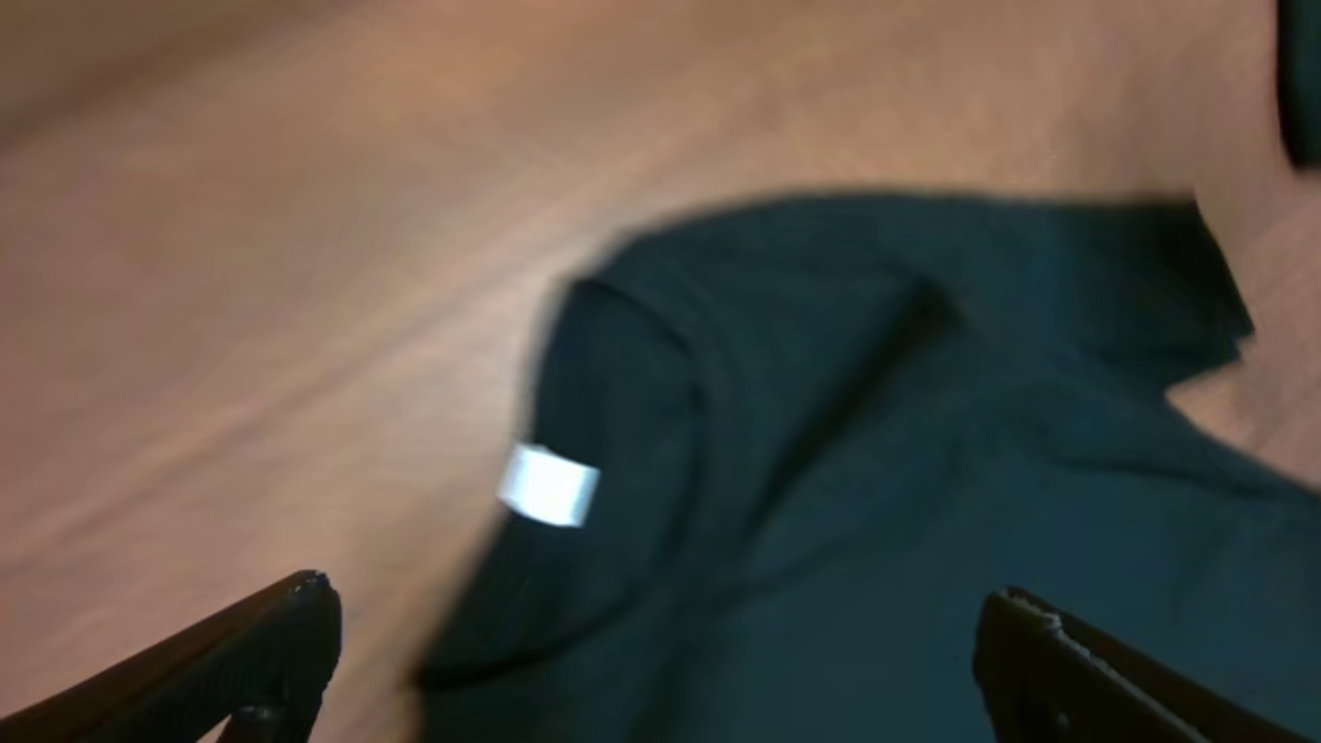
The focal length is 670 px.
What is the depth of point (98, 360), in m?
0.283
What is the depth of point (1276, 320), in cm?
36.3
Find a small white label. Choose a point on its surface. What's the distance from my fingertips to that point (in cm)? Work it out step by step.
Where the fingertips would meet: at (656, 611), depth ≈ 9.5 cm
Small white label: at (548, 486), depth ≈ 29.6 cm
Ahead = object depth − fingertip depth = 29.6 − 9.5 = 20.1 cm
Right of the fingertips ≈ -5.0 cm
Down from the fingertips ≈ 1.6 cm
Distance = √(ahead² + right² + down²) = √(20.1² + (-5.0)² + 1.6²) = 20.8 cm
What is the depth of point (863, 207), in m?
0.343
